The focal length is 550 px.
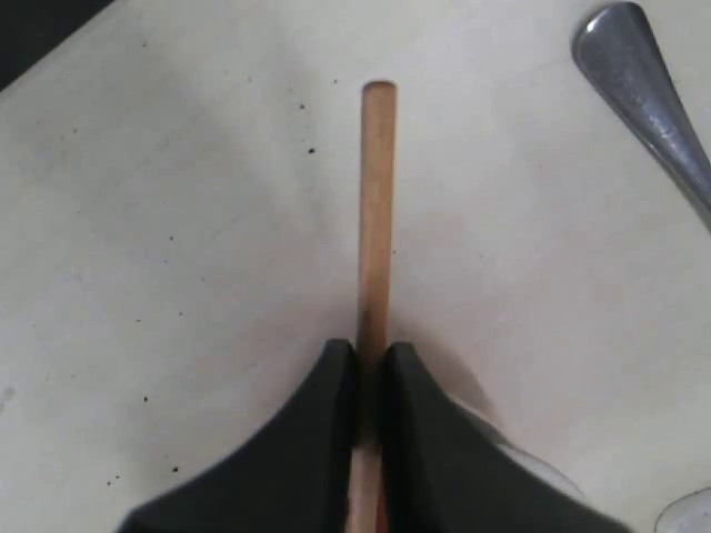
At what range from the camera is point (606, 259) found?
0.181 meters

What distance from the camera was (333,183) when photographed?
16.1cm

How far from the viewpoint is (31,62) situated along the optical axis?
0.140 m

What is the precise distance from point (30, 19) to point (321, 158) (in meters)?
0.080

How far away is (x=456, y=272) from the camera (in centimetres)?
17.8

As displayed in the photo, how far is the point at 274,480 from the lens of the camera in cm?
6.5

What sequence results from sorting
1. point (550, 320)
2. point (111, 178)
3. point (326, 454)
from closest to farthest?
point (326, 454) < point (111, 178) < point (550, 320)

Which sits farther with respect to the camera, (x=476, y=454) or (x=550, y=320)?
(x=550, y=320)

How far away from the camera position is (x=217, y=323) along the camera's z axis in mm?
178

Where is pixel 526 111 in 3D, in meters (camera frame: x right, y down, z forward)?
(0.049, -0.038, 0.157)

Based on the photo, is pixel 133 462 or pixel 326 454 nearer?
pixel 326 454

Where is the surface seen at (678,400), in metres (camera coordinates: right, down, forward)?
(0.123, 0.059, 0.211)

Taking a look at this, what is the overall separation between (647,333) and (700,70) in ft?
0.295

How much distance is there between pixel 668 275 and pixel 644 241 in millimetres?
17

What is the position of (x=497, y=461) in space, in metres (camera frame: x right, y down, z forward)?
(0.019, 0.028, 0.072)

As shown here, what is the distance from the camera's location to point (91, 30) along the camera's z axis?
0.138 metres

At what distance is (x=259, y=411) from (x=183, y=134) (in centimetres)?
10.0

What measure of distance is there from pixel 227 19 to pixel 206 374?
11.3cm

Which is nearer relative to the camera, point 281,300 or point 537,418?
point 281,300

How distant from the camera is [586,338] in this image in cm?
19.4

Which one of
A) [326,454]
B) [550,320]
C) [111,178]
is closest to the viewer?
[326,454]

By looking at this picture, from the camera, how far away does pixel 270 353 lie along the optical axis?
0.607 ft

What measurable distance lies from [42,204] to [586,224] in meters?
0.162
